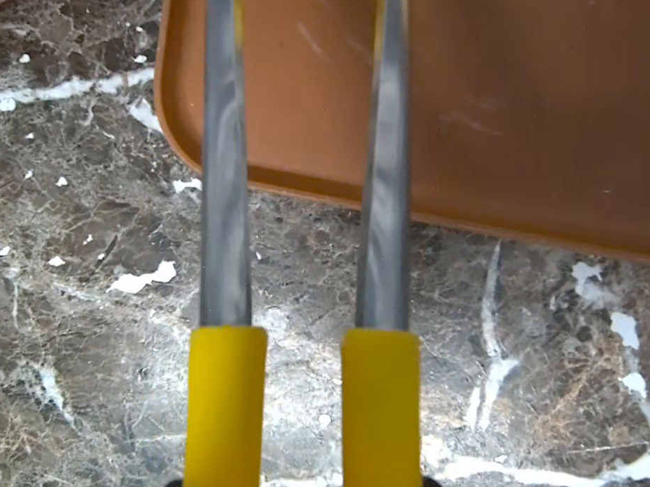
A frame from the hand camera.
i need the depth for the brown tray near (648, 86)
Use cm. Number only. 17.9
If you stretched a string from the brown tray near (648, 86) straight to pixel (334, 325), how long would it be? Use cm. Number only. 14.4
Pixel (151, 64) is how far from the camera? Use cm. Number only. 19.6
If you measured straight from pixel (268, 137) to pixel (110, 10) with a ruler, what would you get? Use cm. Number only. 8.8
